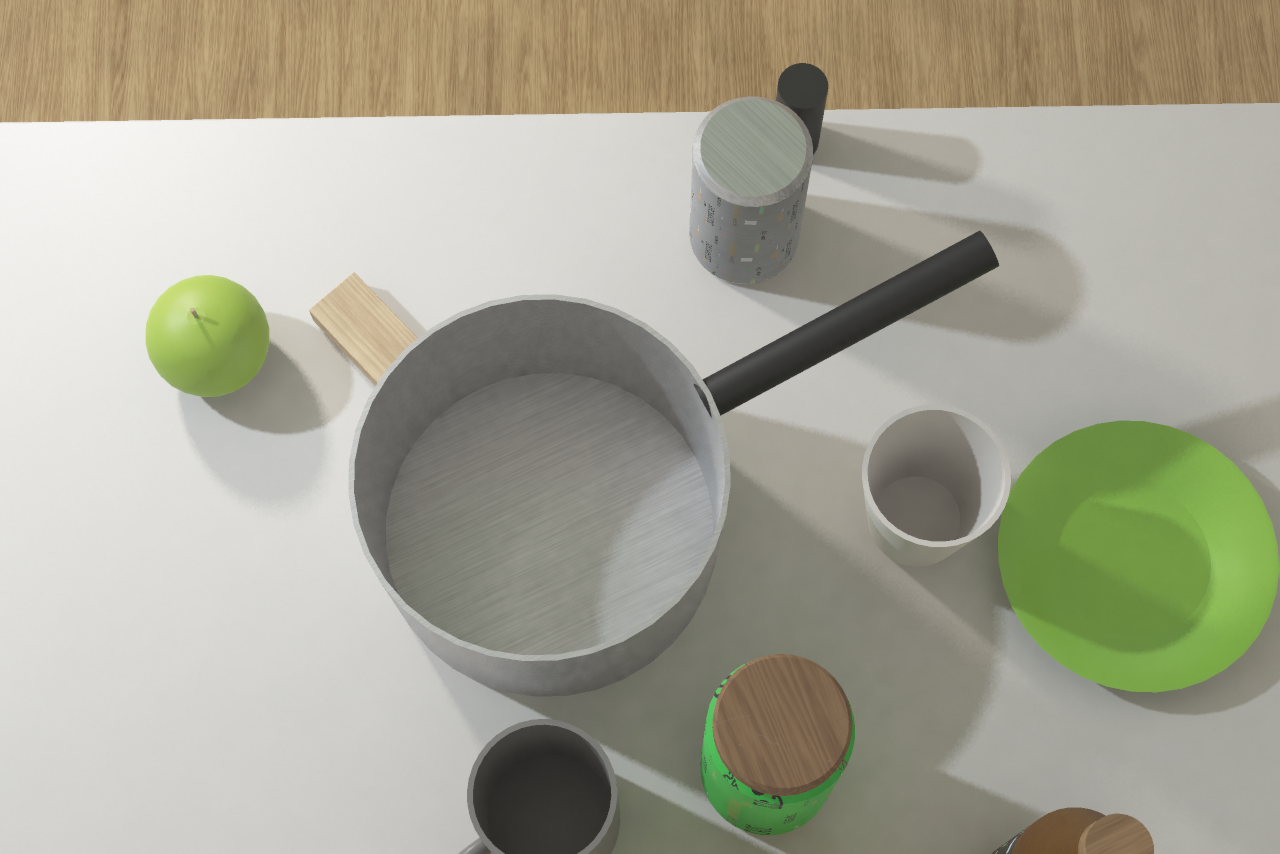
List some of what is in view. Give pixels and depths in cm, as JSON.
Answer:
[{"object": "pot", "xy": [572, 475], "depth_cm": 120.2}, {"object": "block", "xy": [362, 326], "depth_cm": 121.5}]

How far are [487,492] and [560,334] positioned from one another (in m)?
0.106

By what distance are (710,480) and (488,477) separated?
0.130 metres

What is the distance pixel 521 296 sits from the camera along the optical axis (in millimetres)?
1117

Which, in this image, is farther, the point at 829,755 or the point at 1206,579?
the point at 1206,579

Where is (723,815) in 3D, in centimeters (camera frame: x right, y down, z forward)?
(4.5, 21.1, 113.0)

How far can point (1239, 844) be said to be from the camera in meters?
1.139

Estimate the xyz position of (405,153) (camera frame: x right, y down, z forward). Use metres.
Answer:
(-0.143, -0.167, 1.269)

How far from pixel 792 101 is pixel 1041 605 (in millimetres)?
320

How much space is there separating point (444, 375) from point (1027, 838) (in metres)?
0.410

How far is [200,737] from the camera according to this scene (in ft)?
3.807

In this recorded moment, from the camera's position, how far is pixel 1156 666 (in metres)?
1.156

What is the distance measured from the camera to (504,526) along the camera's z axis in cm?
119.2

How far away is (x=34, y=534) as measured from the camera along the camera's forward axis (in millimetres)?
1197

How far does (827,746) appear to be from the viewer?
1003 millimetres

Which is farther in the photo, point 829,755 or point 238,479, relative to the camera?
point 238,479

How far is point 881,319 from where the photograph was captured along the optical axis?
3.597 ft
